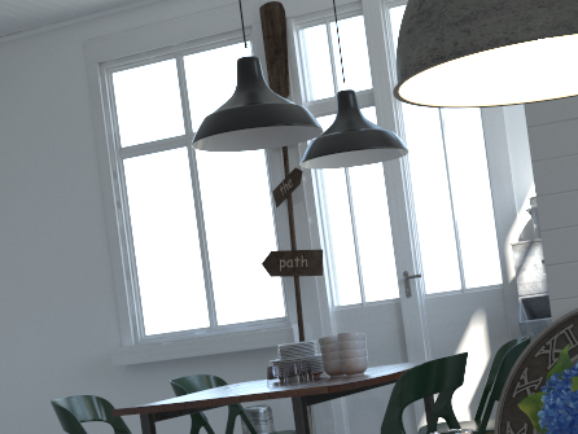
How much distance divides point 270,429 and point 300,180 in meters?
1.64

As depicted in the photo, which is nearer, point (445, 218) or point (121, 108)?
point (445, 218)

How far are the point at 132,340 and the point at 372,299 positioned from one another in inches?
74.8

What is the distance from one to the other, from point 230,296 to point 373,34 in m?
2.09

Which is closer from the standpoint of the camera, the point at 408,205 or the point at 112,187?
the point at 408,205

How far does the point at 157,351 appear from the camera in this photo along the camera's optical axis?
824 centimetres

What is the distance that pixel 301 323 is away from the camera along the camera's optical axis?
7.66 metres

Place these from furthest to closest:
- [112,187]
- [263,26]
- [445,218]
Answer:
[112,187] > [263,26] > [445,218]

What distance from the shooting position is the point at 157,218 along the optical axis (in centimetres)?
854

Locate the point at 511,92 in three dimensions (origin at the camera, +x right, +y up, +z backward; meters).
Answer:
(0.47, 0.27, -2.44)

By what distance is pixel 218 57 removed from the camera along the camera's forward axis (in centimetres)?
835

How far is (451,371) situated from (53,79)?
17.0 ft

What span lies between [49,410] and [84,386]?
1.21ft

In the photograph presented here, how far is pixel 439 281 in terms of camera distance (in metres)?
7.53

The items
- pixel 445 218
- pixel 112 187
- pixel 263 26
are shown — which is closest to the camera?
pixel 445 218

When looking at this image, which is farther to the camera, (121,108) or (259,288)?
(121,108)

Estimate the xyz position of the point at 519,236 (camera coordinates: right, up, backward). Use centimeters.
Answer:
(146, -12, -722)

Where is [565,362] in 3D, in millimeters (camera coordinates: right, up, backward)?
(512, -268, -2081)

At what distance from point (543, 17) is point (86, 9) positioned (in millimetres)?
7114

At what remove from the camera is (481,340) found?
737 cm

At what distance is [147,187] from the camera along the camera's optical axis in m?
8.58

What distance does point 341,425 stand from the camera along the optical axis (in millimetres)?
7754

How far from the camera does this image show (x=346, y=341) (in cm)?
552
